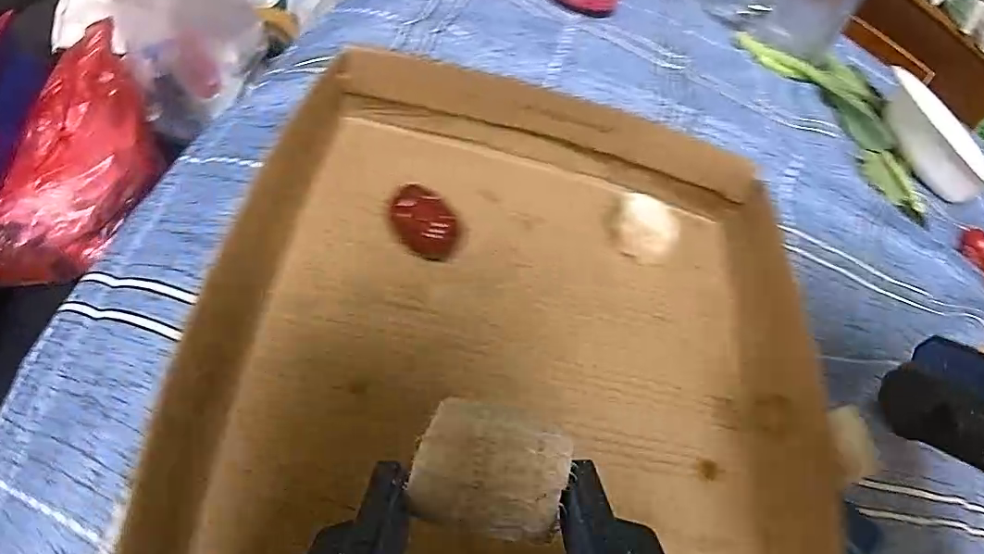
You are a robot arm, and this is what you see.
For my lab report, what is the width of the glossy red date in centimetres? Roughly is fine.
I'd say 2 cm.
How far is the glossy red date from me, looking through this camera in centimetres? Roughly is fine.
Estimated at 20 cm.
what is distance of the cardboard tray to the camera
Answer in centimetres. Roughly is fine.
Close to 24 cm.
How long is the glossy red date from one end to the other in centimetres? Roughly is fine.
around 3 cm
